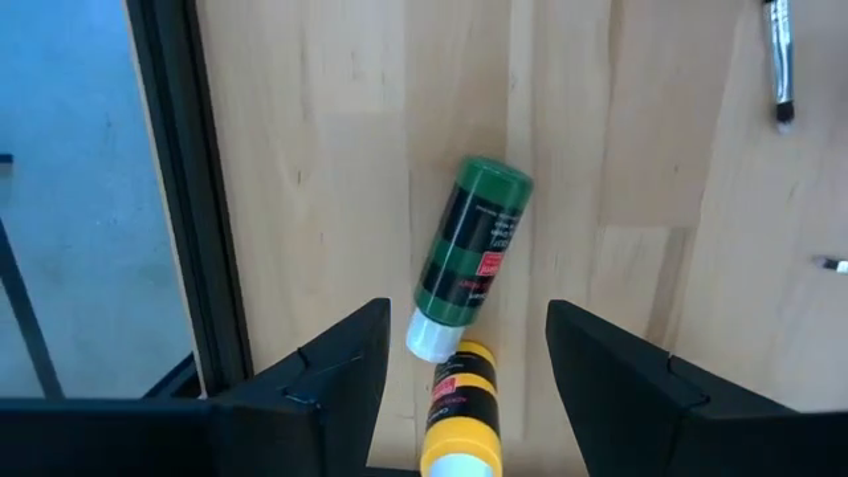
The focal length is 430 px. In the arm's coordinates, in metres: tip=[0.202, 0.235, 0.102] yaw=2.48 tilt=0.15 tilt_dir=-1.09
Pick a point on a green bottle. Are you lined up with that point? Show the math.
Green bottle: pixel (467, 252)
Going straight down, the gripper lands at: (477, 234)
Offset right in the image ≈ -0.005 m
Offset up in the image ≈ -0.009 m
Image right, in the arm's axes = (cos(yaw), sin(yaw)) = (cos(2.48), sin(2.48)) = (-0.789, 0.614)
Image up, in the arm's axes = (-sin(yaw), cos(yaw)) = (-0.614, -0.789)
Move = offset right * image right + offset up * image up = -0.005 * (-0.789, 0.614) + (-0.009) * (-0.614, -0.789) = (0.009, 0.004) m
Goal = tip + move = (0.202, 0.235) + (0.009, 0.004) = (0.211, 0.239) m
Length of the move = sqrt(0.009^2 + 0.004^2) = 0.010 m
Lined up (within 0.02 m)? 0.010 < 0.02, so yes
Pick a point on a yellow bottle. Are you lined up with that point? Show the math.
Yellow bottle: pixel (460, 418)
Going straight down, the gripper lands at: (477, 234)
Offset right in the image ≈ -0.005 m
Offset up in the image ≈ -0.074 m
Image right, in the arm's axes = (cos(yaw), sin(yaw)) = (cos(2.48), sin(2.48)) = (-0.789, 0.614)
Image up, in the arm's axes = (-sin(yaw), cos(yaw)) = (-0.614, -0.789)
Move = offset right * image right + offset up * image up = -0.005 * (-0.789, 0.614) + (-0.074) * (-0.614, -0.789) = (0.049, 0.055) m
Goal = tip + move = (0.202, 0.235) + (0.049, 0.055) = (0.251, 0.290) m
Length of the move = sqrt(0.049^2 + 0.055^2) = 0.074 m
Lined up (within 0.02 m)? 0.074 >= 0.02, so no
